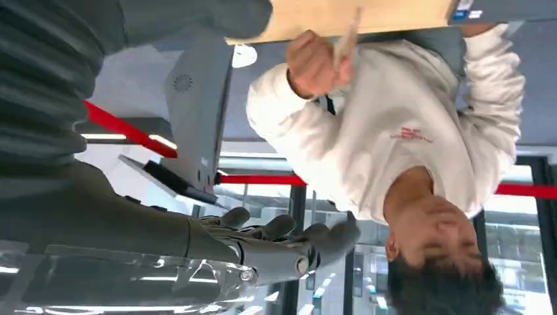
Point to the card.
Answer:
(347, 41)

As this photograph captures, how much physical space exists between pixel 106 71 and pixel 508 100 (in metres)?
2.577

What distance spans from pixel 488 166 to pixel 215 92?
3.879 ft

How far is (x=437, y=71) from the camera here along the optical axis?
0.685 metres

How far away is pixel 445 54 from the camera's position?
27.61 inches

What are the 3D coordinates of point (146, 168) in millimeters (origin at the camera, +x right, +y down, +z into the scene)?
(-507, 33, 1086)

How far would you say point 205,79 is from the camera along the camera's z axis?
1.322 meters

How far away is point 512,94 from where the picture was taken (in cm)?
61.0

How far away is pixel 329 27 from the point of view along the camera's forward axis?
1.789 ft

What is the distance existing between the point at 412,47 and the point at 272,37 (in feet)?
1.152

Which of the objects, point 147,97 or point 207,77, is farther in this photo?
point 147,97

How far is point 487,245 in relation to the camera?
2.569 m

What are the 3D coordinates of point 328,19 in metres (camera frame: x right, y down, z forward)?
(0.092, -0.261, 0.525)

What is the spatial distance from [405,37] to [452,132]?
0.896 ft

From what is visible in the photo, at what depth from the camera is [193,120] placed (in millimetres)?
1253

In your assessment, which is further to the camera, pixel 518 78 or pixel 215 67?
pixel 215 67

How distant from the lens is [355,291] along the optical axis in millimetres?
3187

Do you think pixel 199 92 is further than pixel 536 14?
Yes
